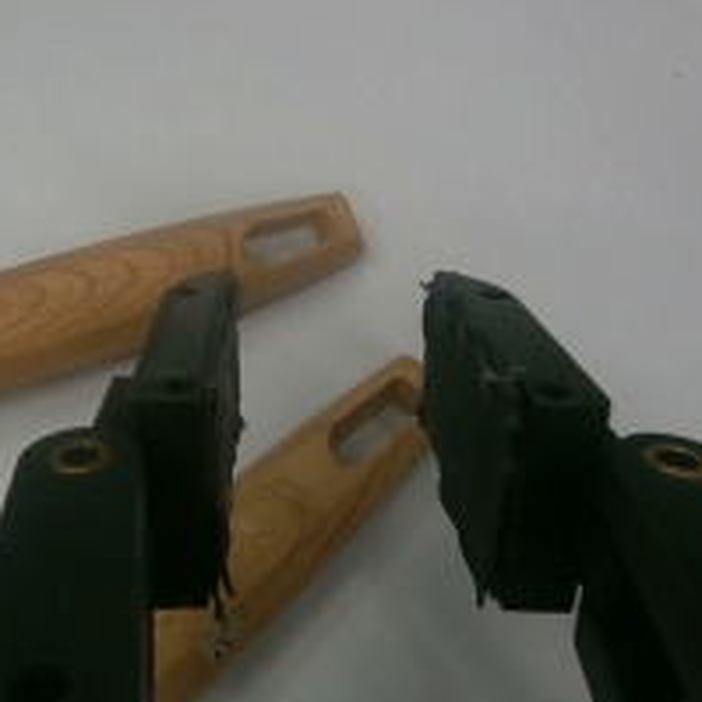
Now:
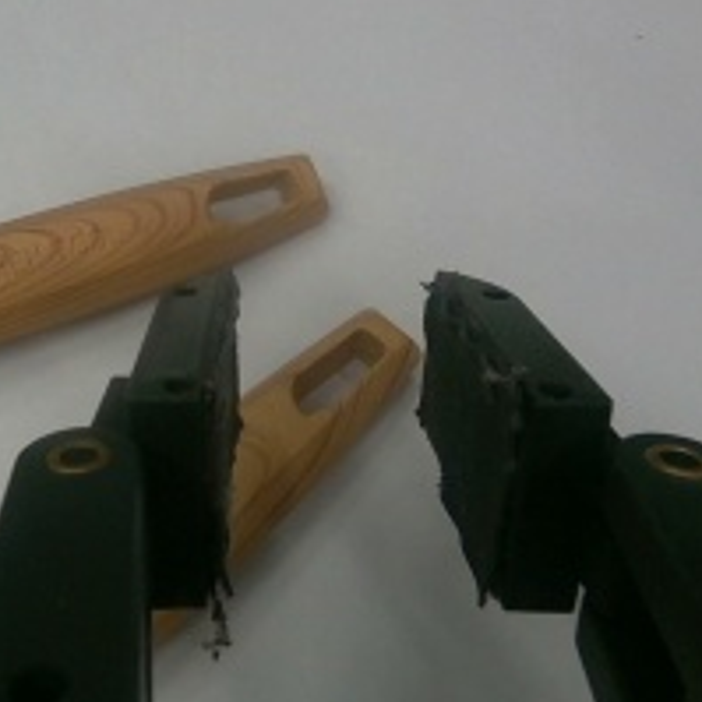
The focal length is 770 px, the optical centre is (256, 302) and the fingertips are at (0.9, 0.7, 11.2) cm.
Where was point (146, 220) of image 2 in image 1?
[181, 260]
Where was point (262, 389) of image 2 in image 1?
[298, 438]
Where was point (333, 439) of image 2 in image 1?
[371, 490]
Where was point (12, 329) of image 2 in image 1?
[44, 370]
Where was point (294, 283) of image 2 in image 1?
[329, 327]
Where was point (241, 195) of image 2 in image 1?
[274, 234]
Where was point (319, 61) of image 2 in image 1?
[352, 95]
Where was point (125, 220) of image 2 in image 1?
[159, 260]
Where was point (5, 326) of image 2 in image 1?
[37, 367]
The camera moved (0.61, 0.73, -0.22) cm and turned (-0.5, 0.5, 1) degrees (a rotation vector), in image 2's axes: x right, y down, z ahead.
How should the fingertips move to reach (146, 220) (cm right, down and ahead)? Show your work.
Match in image 1: (181, 260)
Lens distortion: small
With the camera's turn undone = (181, 260) rotated by (0.5, -0.5, -1) degrees = (173, 255)
Disparity in y = 255 - 220 = 35 px
Pixels from centre = 255 - 302 = -47 px
Depth = (focal length * move down - pixels from centre * move ahead) / disparity = (770 * 0.73 - (-47) * (-0.22)) / 35 = (562.1 - 10.34) / 35 = 551.76 / 35 = 15.8 cm
Right of the camera = (x - centre x) * depth / focal length = (146 - 256) * 15.8 / 770 = -2.3 cm
Down from the camera = (y - centre y) * depth / focal length = (220 - 302) * 15.8 / 770 = -1.7 cm
From the fingertips = (right, down, depth) - fingertips = (-2.3, -1.7, 15.8) - (0.9, 0.7, 11.2) = (-3.2, -2.4, 4.6) cm
Is that point where the fingertips would close? no
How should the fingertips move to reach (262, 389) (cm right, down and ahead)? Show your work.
Match in image 1: (298, 438)
Lens distortion: small
With the camera's turn undone = (298, 438) rotated by (0.5, -0.5, -1) degrees = (294, 430)
Disparity in y = 430 - 389 = 41 px
Pixels from centre = 430 - 302 = 128 px
Depth = (focal length * move down - pixels from centre * move ahead) / disparity = (770 * 0.73 - 128 * (-0.22)) / 41 = (562.1 - (-28.16)) / 41 = 590.26 / 41 = 14.4 cm
Right of the camera = (x - centre x) * depth / focal length = (262 - 256) * 14.4 / 770 = 0.1 cm
Down from the camera = (y - centre y) * depth / focal length = (389 - 302) * 14.4 / 770 = 1.6 cm
From the fingertips = (right, down, depth) - fingertips = (0.1, 1.6, 14.4) - (0.9, 0.7, 11.2) = (-0.8, 0.9, 3.2) cm
Is that point where the fingertips would close? no
